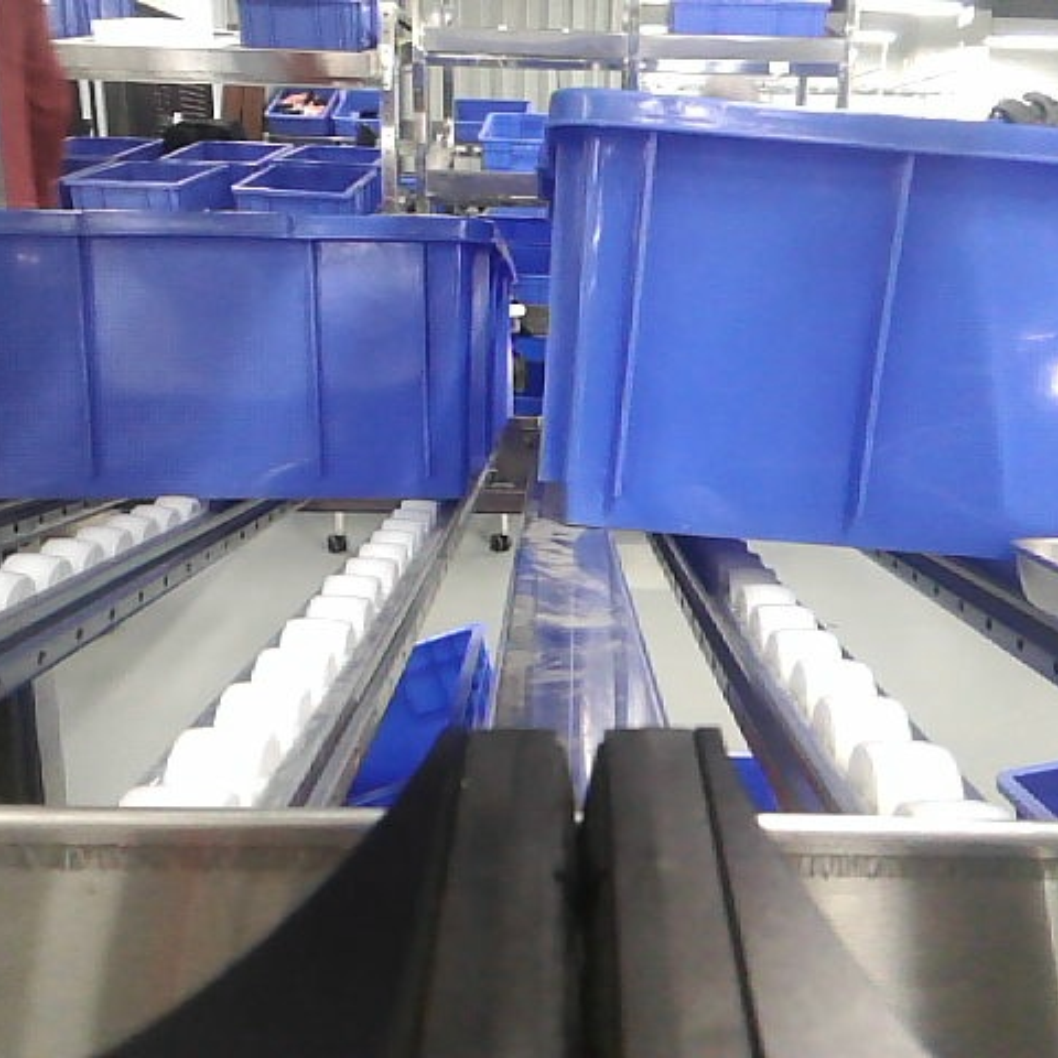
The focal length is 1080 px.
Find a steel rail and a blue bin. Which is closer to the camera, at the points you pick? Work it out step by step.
Steel rail: pixel (146, 924), depth: about 18.0 cm
Blue bin: pixel (920, 333), depth: about 44.3 cm
Depths: 18.0 < 44.3
Closer to the camera: steel rail
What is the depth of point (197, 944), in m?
0.179
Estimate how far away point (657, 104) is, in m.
0.401
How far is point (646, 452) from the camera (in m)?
0.454
